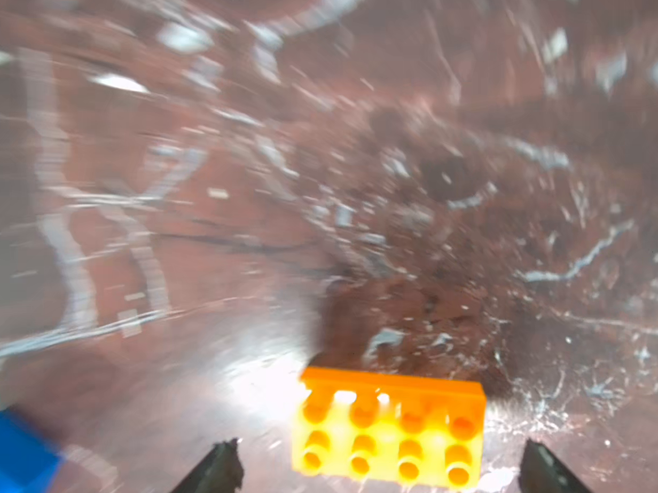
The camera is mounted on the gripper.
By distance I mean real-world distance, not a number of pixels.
- distance the point at <497, 429> and the point at <219, 297>
Tell me briefly.
- Just about 11.0 cm.
- What's the z-distance of the point at <32, 366> from the camera? Tell me briefly.
- Around 15.8 cm.
- In this picture, how far from the camera is the point at <219, 297>? Tell me briefly.
- The camera is 13.7 cm from the point at <219, 297>.
- From the camera's point of view, is the point at <497, 429> or the point at <22, 142> farther away? Tell me briefly.
- The point at <22, 142> is more distant.
- please estimate depth for the point at <130, 42>
Tell me briefly.
- Estimated at 13.3 cm.
- Measure the point at <32, 366> to the point at <490, 420>, straight line. Tell me briefly.
- I get 17.7 cm.
- Please compute the straight-line distance between the point at <130, 42> and the point at <549, 92>. Tell me briefly.
- About 13.8 cm.
